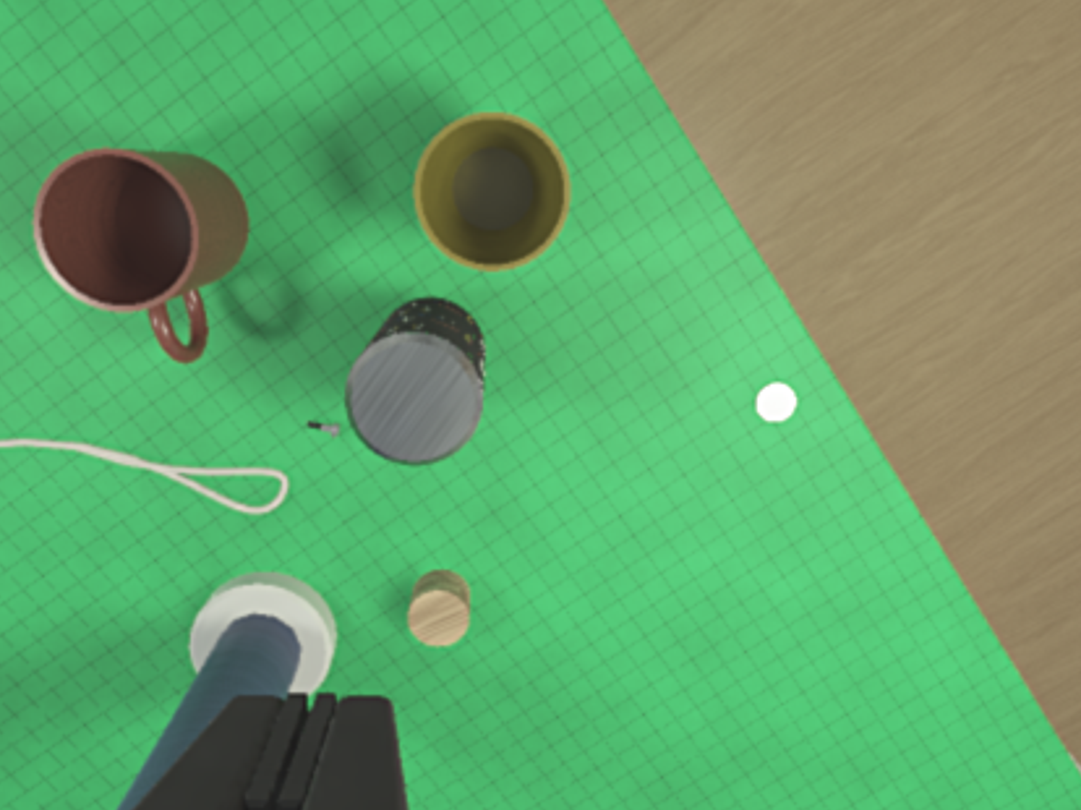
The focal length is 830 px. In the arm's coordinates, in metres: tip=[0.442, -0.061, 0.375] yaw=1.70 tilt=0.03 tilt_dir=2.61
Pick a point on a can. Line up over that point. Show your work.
Can: pixel (419, 382)
Where the gripper would land: (459, 278)
Offset right in the image ≈ -0.015 m
Offset up in the image ≈ -0.034 m
Image right, in the arm's axes = (cos(yaw), sin(yaw)) = (cos(1.70), sin(1.70)) = (-0.129, 0.992)
Image up, in the arm's axes = (-sin(yaw), cos(yaw)) = (-0.992, -0.129)
Move = offset right * image right + offset up * image up = -0.015 * (-0.129, 0.992) + (-0.034) * (-0.992, -0.129) = (0.036, -0.010) m
New position = tip + move = (0.442, -0.061) + (0.036, -0.010) = (0.478, -0.071) m
Length of the move = sqrt(0.036^2 + (-0.010)^2) = 0.037 m
Lined up already (within 0.02 m)? 0.037 >= 0.02, so no
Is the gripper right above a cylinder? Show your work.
Cylinder: pixel (439, 607)
Where the gripper would land: (459, 278)
Offset right in the image ≈ -0.013 m
Offset up in the image ≈ -0.202 m
Image right, in the arm's axes = (cos(yaw), sin(yaw)) = (cos(1.70), sin(1.70)) = (-0.129, 0.992)
Image up, in the arm's axes = (-sin(yaw), cos(yaw)) = (-0.992, -0.129)
Move = offset right * image right + offset up * image up = -0.013 * (-0.129, 0.992) + (-0.202) * (-0.992, -0.129) = (0.202, 0.013) m
New position = tip + move = (0.442, -0.061) + (0.202, 0.013) = (0.644, -0.048) m
Length of the move = sqrt(0.202^2 + 0.013^2) = 0.202 m
Lined up (within 0.02 m)? 0.202 >= 0.02, so no
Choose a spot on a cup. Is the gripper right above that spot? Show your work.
Cup: pixel (492, 192)
Where the gripper would land: (459, 278)
Offset right in the image ≈ 0.020 m
Offset up in the image ≈ 0.051 m
Image right, in the arm's axes = (cos(yaw), sin(yaw)) = (cos(1.70), sin(1.70)) = (-0.129, 0.992)
Image up, in the arm's axes = (-sin(yaw), cos(yaw)) = (-0.992, -0.129)
Move = offset right * image right + offset up * image up = 0.020 * (-0.129, 0.992) + 0.051 * (-0.992, -0.129) = (-0.053, 0.013) m
New position = tip + move = (0.442, -0.061) + (-0.053, 0.013) = (0.389, -0.048) m
Length of the move = sqrt((-0.053)^2 + 0.013^2) = 0.055 m
Lined up (within 0.02 m)? 0.055 >= 0.02, so no
